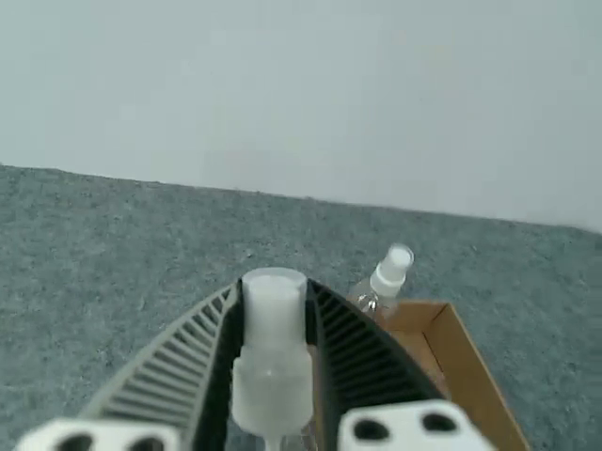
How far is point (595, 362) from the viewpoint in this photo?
0.504 metres

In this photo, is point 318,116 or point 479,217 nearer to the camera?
point 318,116

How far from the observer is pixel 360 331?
103 mm

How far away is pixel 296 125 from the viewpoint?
0.545 meters

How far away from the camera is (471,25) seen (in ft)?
1.576

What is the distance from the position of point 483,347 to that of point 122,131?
495mm

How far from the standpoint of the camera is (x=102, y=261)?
1.459 ft

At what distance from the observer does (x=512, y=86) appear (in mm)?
538

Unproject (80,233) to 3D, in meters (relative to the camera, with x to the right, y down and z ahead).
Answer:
(-0.239, 0.004, 0.465)

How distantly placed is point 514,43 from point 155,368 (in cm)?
55.3

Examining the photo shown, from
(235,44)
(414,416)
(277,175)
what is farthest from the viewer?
(277,175)

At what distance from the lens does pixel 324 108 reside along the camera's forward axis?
0.531 meters

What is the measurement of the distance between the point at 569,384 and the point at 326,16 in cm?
48.3

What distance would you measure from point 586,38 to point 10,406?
0.689 m

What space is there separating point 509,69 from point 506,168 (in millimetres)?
162

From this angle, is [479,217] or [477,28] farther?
[479,217]

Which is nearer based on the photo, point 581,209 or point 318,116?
point 318,116

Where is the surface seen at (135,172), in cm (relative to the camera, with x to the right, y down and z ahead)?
(-21.9, -7.6, 56.7)

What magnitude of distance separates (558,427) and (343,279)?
26.4 cm

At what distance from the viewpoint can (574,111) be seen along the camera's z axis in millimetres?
572

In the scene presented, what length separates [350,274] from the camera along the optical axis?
1.725ft

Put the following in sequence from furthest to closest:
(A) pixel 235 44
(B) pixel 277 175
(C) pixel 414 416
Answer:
(B) pixel 277 175, (A) pixel 235 44, (C) pixel 414 416

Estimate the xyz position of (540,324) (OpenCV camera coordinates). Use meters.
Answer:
(0.298, 0.118, 0.529)
